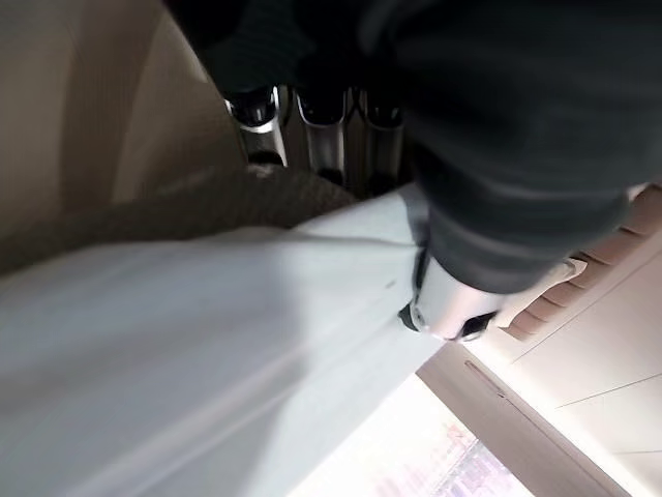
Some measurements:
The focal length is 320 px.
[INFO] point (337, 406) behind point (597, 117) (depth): 8.9 cm
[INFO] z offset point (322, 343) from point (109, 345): 2.4 cm
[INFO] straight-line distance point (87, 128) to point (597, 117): 21.6 cm
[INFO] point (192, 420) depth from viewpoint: 9.8 cm
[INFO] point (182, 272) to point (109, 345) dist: 2.7 cm
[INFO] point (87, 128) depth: 17.0 cm
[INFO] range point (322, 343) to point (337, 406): 4.1 cm
